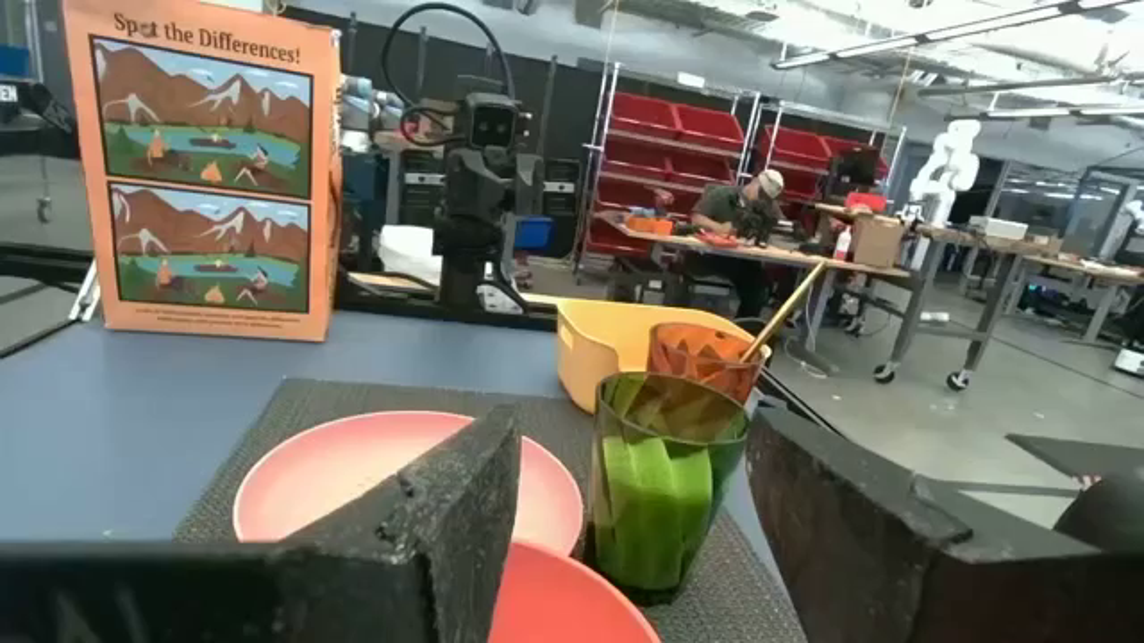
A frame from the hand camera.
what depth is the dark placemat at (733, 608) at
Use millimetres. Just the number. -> 333
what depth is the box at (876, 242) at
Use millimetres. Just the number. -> 3240
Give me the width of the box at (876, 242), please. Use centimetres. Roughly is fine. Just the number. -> 25
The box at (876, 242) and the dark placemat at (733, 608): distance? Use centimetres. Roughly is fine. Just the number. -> 339
